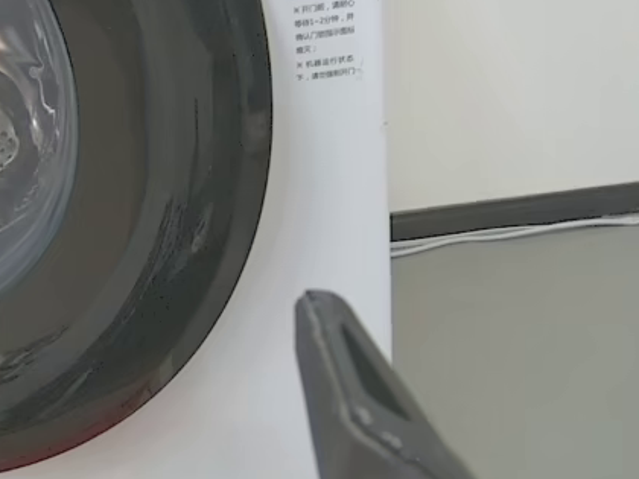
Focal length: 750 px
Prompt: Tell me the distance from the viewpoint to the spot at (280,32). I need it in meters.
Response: It's about 0.393 meters away.

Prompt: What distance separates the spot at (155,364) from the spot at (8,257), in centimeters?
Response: About 11.6 centimeters apart.

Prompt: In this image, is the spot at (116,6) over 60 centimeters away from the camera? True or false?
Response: False.

